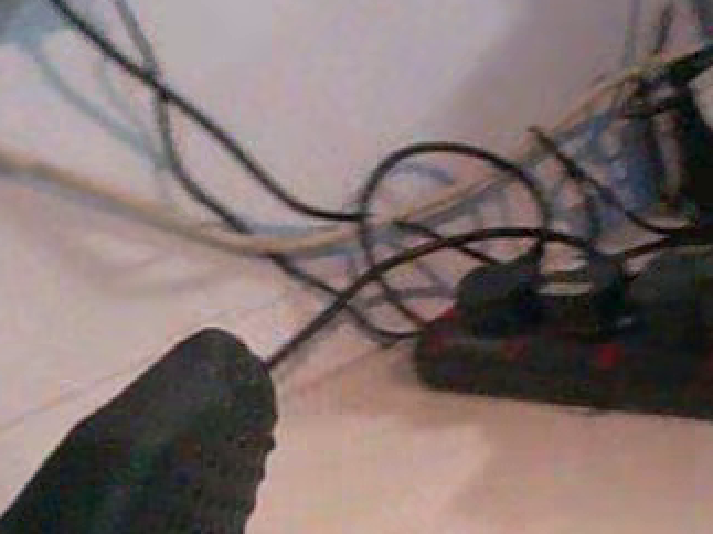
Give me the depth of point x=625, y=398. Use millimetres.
Estimated at 386 mm.
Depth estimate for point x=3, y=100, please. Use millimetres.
Close to 447 mm.
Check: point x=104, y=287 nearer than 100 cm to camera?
yes
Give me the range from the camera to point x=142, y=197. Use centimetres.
48.4 cm or so.
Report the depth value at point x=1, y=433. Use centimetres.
Maybe 46.7 cm.
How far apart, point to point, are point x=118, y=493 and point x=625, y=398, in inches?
approx 13.6 in
